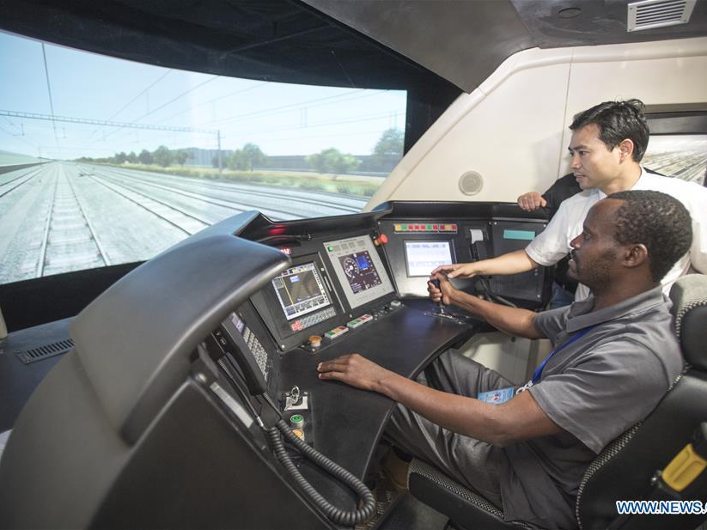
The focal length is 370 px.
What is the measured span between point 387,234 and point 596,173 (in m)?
1.04

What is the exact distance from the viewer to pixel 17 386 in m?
1.17

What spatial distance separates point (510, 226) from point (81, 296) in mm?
2471

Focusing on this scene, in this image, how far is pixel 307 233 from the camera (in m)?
1.72

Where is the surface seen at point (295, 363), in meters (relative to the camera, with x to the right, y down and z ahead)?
(-0.21, 0.36, 1.36)

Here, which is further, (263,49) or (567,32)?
(263,49)

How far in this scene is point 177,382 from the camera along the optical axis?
47cm

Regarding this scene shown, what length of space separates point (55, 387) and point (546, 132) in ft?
8.54

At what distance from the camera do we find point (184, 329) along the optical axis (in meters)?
0.47

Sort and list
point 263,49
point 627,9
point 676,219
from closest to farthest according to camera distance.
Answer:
point 676,219 → point 627,9 → point 263,49

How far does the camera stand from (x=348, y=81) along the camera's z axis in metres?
2.82

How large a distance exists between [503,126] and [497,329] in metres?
1.37

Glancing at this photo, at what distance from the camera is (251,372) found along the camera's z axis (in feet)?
2.91

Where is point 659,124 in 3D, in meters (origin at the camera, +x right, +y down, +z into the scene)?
(1.84, -0.84, 2.18)

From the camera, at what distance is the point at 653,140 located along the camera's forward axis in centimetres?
222

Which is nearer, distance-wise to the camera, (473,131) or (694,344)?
(694,344)

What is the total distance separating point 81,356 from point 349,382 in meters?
0.77

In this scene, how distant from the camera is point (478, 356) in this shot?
2397 millimetres

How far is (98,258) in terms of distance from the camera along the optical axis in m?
2.09

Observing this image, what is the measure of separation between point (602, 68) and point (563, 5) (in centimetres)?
71

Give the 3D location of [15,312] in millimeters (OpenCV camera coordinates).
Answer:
(-1629, 228, 1845)

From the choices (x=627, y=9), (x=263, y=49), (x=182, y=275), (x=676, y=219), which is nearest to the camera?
(x=182, y=275)

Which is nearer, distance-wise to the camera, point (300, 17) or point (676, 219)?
point (676, 219)
